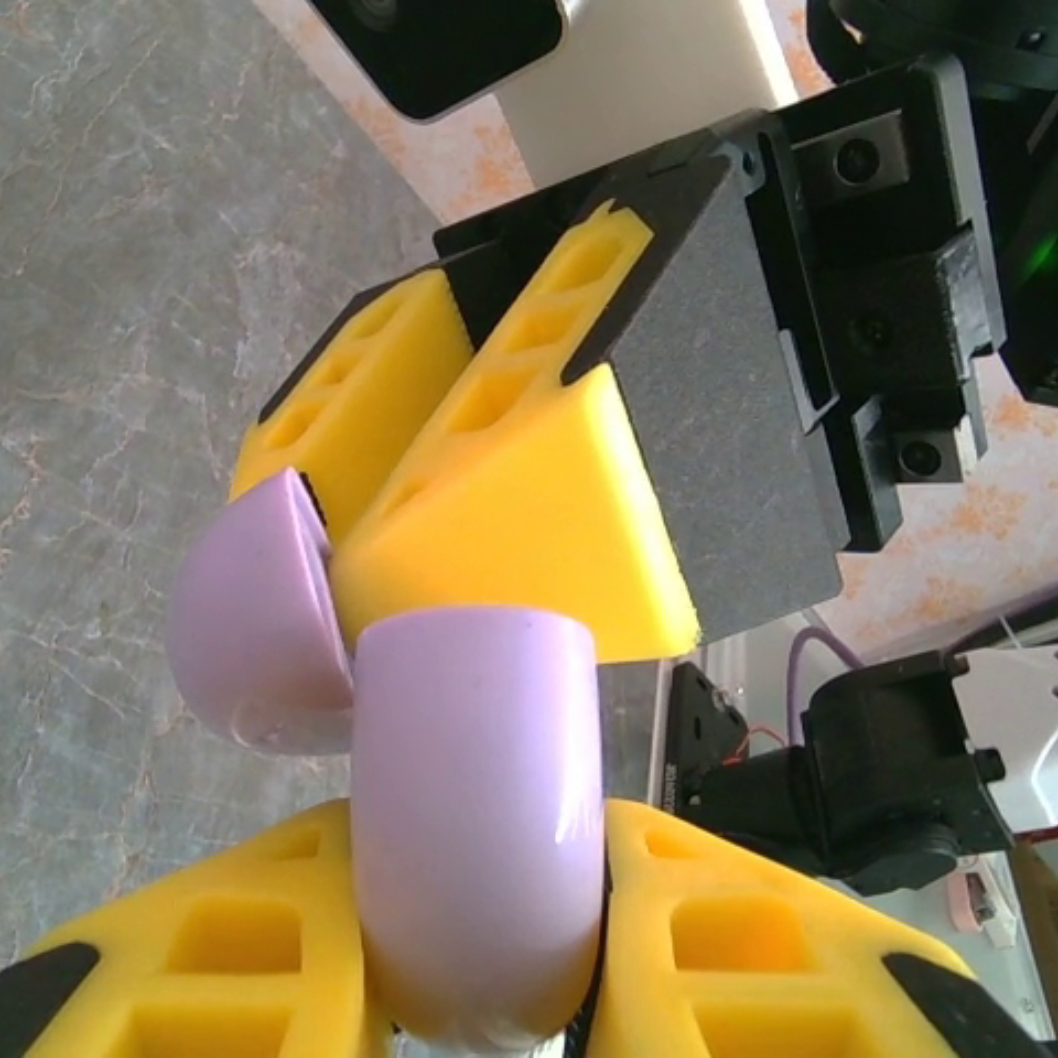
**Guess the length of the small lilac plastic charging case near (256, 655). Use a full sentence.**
The physical length of the small lilac plastic charging case near (256, 655) comes to roughly 29 millimetres.

